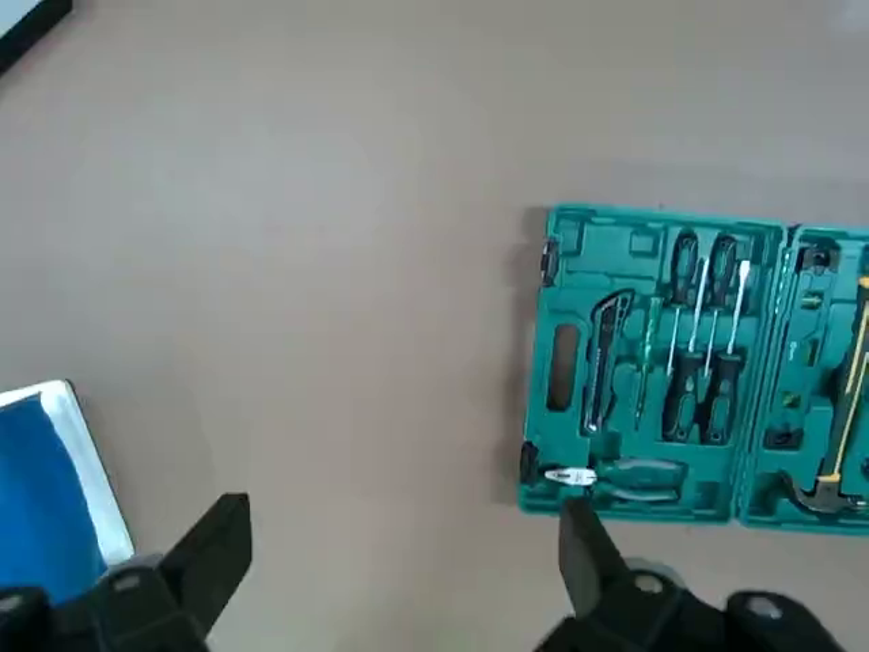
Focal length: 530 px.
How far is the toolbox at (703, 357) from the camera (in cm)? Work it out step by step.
Actual span ≈ 35.1 cm
Edges: (692, 522), (714, 218)
Apparent span = √((714 - 692)² + (522 - 218)²) = 305 px
Distance = focal length × actual span / apparent span = 530 × 35.1 / 305 = 61.0 cm
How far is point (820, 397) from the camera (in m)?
0.593
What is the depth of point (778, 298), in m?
0.569
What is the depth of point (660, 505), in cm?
62.0
